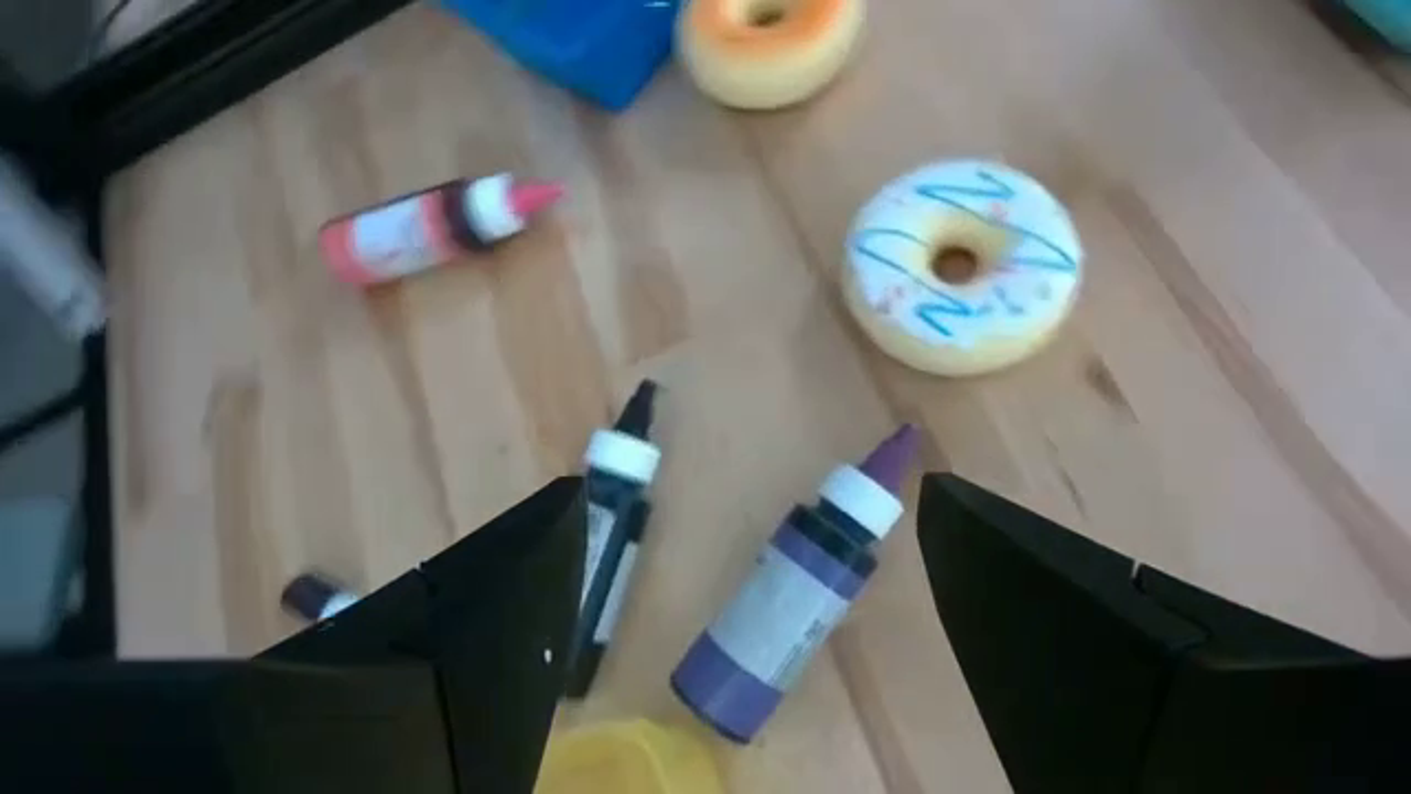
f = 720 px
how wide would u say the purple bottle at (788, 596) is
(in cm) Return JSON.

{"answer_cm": 3.3}

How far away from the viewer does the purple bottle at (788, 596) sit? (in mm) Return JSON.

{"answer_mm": 231}

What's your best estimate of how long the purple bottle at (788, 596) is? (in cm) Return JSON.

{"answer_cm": 11.8}

